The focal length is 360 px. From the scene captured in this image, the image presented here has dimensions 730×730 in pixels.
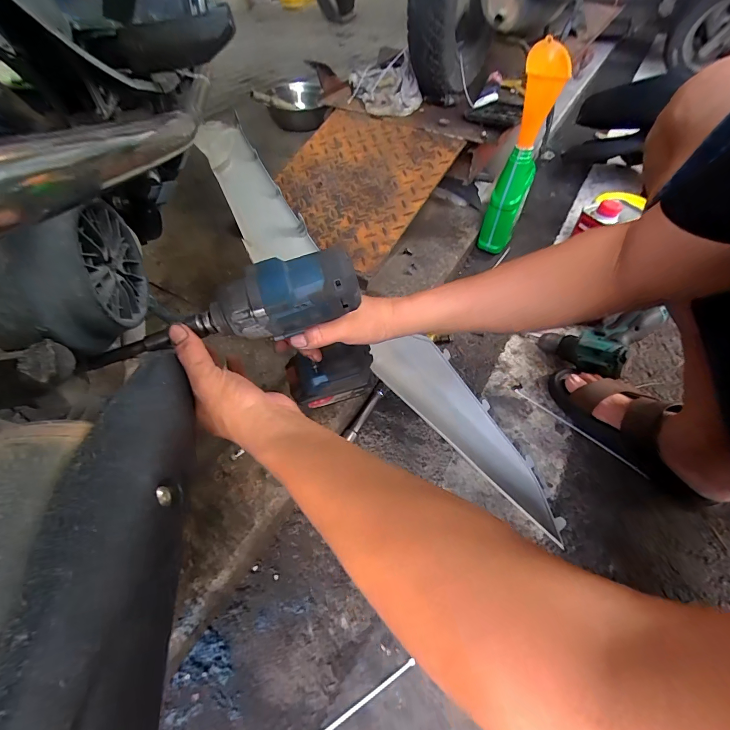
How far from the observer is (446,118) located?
872mm

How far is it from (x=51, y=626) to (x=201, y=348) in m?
0.197

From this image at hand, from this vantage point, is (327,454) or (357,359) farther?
(357,359)

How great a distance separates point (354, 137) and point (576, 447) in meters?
0.834

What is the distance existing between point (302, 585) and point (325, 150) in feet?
2.976

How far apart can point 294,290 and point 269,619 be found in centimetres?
39.1

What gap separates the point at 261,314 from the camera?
1.007 ft

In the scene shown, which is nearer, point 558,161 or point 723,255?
point 723,255

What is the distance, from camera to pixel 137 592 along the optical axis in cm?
18.1

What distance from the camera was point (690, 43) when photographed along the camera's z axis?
58.67 inches

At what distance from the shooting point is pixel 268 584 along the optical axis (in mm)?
449

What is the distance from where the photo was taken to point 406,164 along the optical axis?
2.638 feet

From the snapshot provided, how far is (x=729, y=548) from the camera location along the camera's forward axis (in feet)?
1.522

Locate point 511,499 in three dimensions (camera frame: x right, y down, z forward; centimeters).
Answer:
(20.8, 19.2, 50.8)

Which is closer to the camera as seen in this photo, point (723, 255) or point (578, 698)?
point (578, 698)

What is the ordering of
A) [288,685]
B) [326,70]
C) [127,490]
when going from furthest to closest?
[326,70], [288,685], [127,490]

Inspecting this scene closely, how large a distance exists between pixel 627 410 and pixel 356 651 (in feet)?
1.600

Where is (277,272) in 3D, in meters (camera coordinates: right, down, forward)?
(-0.077, -0.081, 0.315)

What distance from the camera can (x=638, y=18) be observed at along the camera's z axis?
171.9 centimetres

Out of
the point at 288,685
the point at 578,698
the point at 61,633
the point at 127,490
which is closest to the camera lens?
the point at 578,698

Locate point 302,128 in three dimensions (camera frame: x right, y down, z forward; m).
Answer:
(-0.196, -0.737, 1.114)

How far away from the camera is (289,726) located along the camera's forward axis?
37.1 cm

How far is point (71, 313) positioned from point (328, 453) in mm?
227
